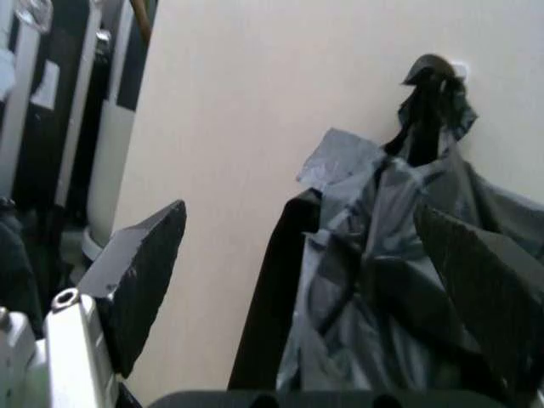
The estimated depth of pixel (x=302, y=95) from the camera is 44 cm.
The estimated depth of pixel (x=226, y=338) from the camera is 48 cm.
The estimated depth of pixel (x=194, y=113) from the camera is 55 cm.
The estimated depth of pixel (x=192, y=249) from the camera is 53 cm.
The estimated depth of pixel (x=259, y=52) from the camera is 49 cm.
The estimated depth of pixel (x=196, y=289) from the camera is 52 cm.
